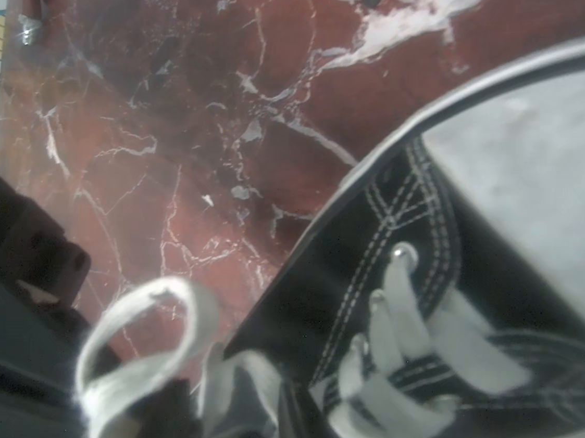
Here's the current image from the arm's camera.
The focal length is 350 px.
Query: Find the distance between the point at (232,16) and the camera. I need it in centimeters.
Result: 19.0
Query: Find the distance between the point at (313,180) and the camera. I need it in centimeters.
Result: 16.9
Query: Find the distance between the point at (101,174) and the camera. I need it in centimeters.
Result: 27.7
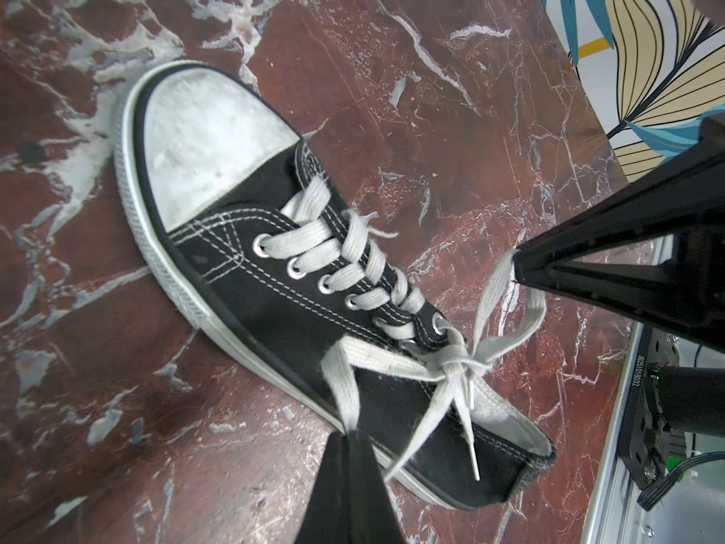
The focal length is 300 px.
Query: Find the distance between the point at (591,447) and the camera. I need it in centimeters.
Result: 29.7
Query: Find the distance between the point at (645,86) and the camera. I need it in centimeters.
Result: 46.7
Query: Find the distance between the point at (432,53) and the camera. I need it in centimeters.
Result: 27.5
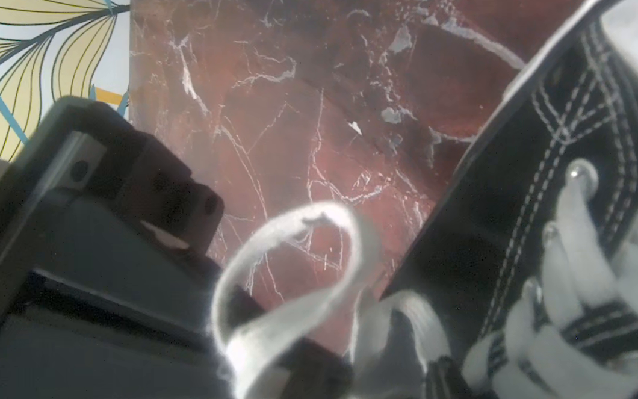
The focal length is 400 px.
Query: Find the distance between the point at (175,132) and the camera. I need it in centimeters.
Result: 44.2
Query: Find the distance between the point at (476,70) and the camera. I need it in centimeters.
Result: 14.3
Query: Find the distance between the point at (82,365) and the camera. I need it in centimeters.
Result: 10.5
